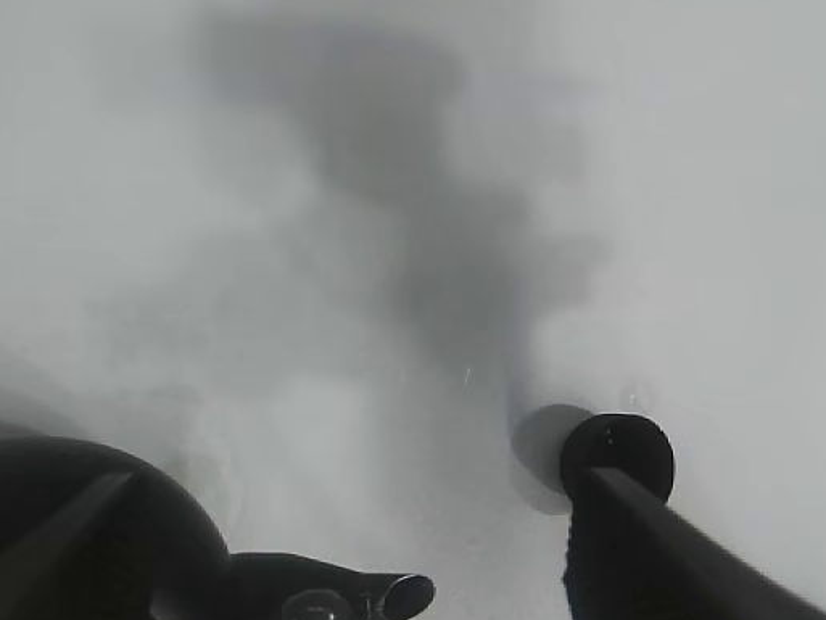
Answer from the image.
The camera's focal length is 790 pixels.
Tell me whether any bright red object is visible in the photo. No, there is no bright red object visible.
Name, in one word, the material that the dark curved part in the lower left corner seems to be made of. Plastic
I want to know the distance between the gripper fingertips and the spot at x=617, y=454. 28.2 centimeters
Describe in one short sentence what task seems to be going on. The gripper seems to be hovering over a pale, mostly bare surface, but the exact task is unclear.
